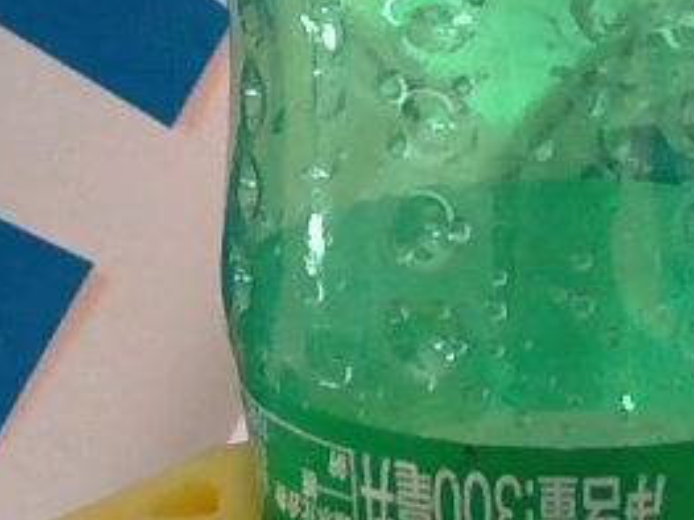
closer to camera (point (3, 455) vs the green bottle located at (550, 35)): the green bottle located at (550, 35)
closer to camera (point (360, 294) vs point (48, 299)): point (360, 294)
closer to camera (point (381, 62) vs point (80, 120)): point (381, 62)
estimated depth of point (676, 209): 67 millimeters
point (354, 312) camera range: 72 millimeters
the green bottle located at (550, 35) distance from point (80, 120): 700 millimeters
